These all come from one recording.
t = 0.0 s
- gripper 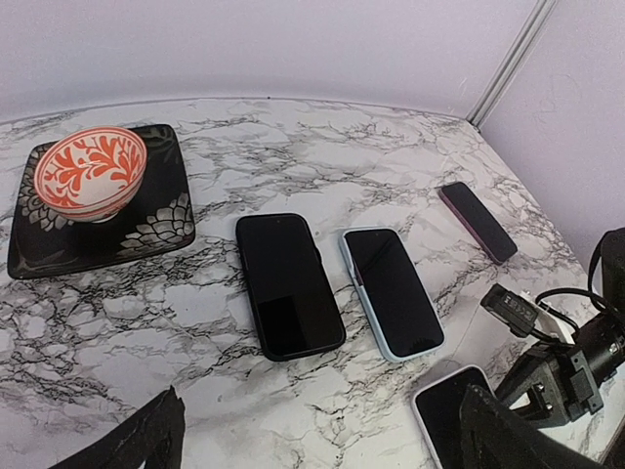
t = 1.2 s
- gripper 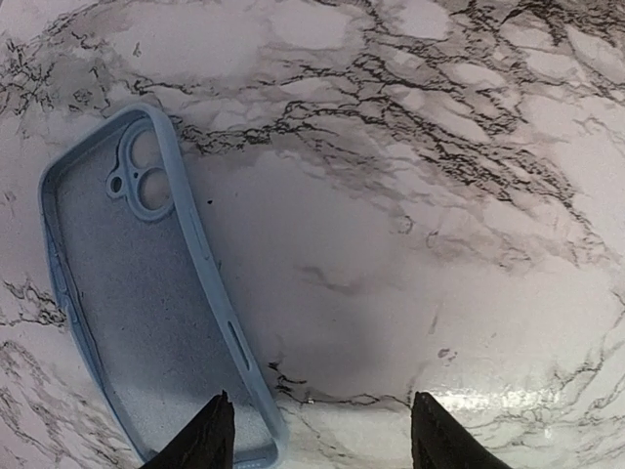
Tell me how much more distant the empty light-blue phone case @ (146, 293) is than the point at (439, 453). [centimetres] About 5.0cm
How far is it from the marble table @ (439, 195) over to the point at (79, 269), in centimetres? About 15.1cm
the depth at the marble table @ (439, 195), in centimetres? About 10.8cm
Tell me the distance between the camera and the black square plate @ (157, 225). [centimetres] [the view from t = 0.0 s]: About 29.6cm
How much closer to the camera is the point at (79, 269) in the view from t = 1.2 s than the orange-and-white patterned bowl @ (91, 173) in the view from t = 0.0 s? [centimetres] 16.7cm
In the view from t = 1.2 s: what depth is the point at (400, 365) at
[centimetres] About 11.2cm
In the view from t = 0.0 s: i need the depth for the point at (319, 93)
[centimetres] About 56.9cm
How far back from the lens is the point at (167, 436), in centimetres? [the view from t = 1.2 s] About 12.2cm
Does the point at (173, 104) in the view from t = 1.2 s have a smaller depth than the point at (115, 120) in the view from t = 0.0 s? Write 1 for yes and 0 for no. 1
